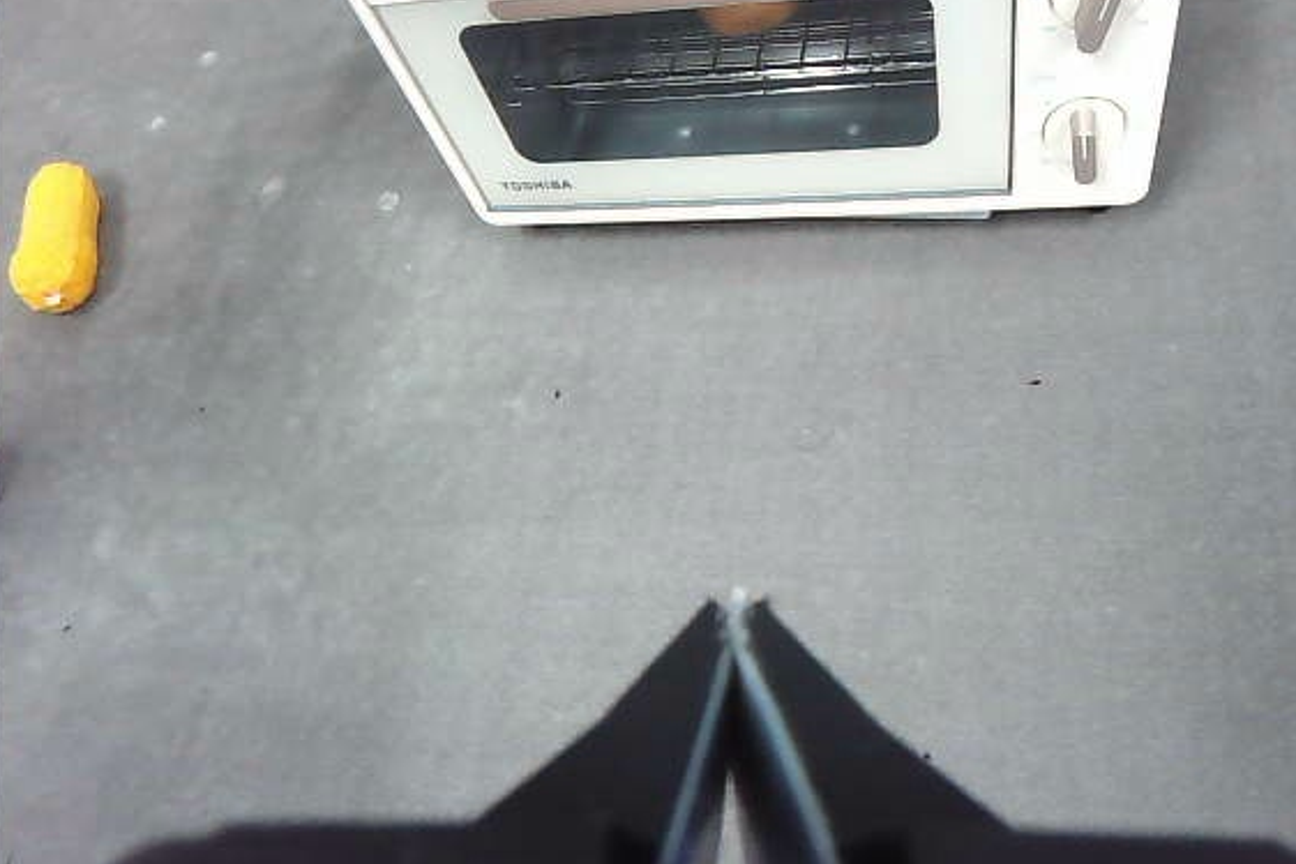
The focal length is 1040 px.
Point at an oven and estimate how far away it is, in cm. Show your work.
Position in the image: (999, 81)
Edges: (379, 50), (1172, 50)
Size in pixels = 1172 - 379 = 793 px
True size ≈ 36.2 cm
Distance = focal length · true size / size in pixels = 1040 · 36.2 / 793 = 47.5 cm
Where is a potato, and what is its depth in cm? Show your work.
Position in the image: (746, 14)
Edges: (708, 23), (790, 14)
Size in pixels = √((790 - 708)² + (23 - 14)²) = 82 px
True size ≈ 3.8 cm
Distance = focal length · true size / size in pixels = 1040 · 3.8 / 82 = 48.2 cm
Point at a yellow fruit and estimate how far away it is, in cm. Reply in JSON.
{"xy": [56, 236], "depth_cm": 65.8}
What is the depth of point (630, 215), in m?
0.580
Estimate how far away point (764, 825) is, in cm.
10.5
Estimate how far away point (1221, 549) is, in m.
0.450
